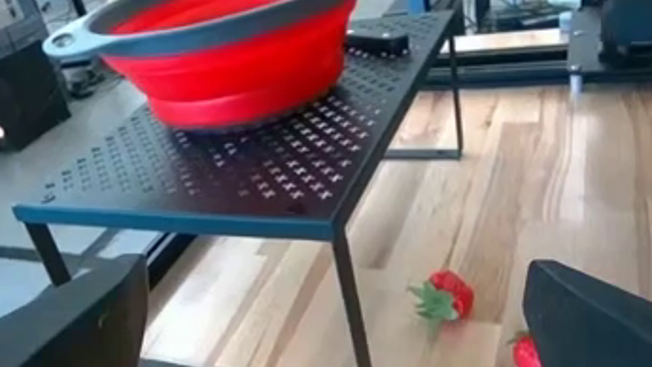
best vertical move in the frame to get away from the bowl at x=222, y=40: down
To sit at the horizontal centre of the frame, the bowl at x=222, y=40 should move right.
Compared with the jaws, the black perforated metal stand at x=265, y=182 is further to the left in the image.
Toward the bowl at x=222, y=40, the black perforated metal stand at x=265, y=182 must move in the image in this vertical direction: up.
